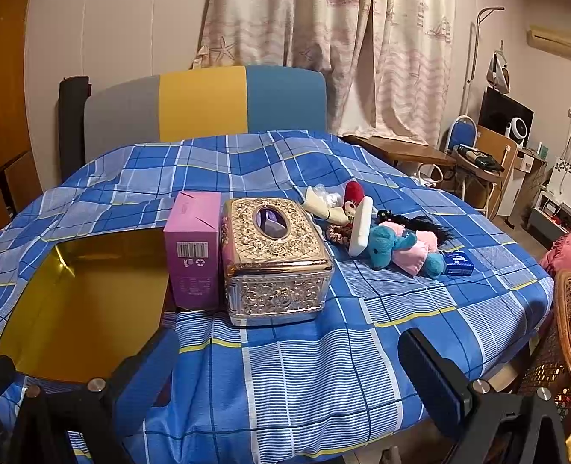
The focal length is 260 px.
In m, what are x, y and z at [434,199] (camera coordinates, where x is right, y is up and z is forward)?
(0.473, 0.113, 0.741)

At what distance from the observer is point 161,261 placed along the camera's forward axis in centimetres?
41.4

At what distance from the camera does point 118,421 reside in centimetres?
5.0

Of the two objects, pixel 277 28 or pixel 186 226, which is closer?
pixel 186 226

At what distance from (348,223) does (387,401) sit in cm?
35.9

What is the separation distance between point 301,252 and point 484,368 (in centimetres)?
33.9

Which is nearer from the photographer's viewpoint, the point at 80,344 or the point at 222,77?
the point at 80,344

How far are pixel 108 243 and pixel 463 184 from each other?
82.29 inches

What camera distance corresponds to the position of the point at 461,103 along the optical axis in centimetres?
164.0

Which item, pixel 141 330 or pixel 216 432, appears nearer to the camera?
pixel 216 432

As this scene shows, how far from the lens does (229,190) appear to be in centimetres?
73.4

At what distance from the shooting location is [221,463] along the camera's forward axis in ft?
0.589

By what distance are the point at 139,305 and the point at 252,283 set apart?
0.630 feet

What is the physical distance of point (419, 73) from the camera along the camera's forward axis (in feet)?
4.029

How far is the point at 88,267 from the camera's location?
386mm

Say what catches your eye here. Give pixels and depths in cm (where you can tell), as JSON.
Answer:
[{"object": "red-hatted doll", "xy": [350, 200], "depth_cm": 53.9}, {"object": "pink box", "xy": [194, 247], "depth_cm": 27.3}, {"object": "shallow gold tin tray", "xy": [25, 294]}, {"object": "ornate gold tissue box", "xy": [275, 261], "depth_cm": 27.2}, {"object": "small blue packet", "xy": [459, 262], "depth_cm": 42.1}, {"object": "wicker chair", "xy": [564, 337]}]

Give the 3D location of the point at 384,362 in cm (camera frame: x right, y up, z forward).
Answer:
(12.1, -15.6, 27.4)

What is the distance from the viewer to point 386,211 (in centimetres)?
56.2
